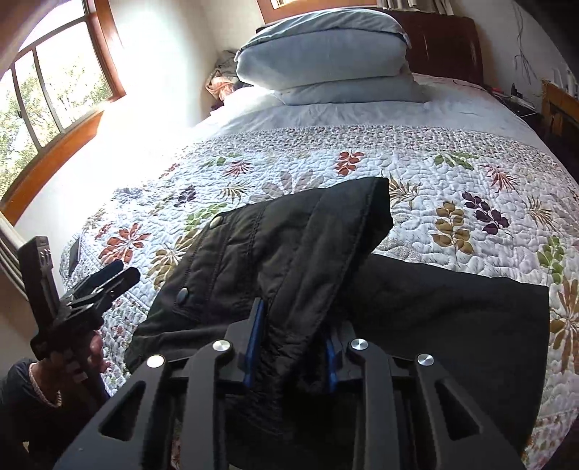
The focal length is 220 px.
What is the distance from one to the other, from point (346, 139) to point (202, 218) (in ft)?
1.336

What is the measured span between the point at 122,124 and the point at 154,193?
48.57 inches

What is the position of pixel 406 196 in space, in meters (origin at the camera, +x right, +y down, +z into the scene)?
(0.183, -0.078, 0.305)

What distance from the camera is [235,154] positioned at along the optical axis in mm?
635

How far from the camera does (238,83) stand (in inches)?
59.84

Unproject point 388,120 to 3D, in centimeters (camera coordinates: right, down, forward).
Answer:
(30.5, -38.5, 55.1)

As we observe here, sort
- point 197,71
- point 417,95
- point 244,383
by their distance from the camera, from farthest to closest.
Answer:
point 197,71 > point 417,95 > point 244,383

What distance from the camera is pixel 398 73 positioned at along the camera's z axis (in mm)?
576

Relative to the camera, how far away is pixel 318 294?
11.2 centimetres

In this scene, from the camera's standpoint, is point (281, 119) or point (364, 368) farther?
point (281, 119)

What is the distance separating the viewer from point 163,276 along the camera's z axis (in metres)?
0.319

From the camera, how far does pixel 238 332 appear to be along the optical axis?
9.0 centimetres

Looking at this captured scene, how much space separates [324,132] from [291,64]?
1.344 ft

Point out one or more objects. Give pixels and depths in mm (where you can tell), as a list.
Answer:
- black pants (289,253)
- waistband snap (216,221)
- floral quilt (415,173): 335 mm

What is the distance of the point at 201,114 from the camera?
5.624 feet

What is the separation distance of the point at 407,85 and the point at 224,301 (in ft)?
3.038

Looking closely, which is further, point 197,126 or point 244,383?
point 197,126

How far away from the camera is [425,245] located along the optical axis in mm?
234
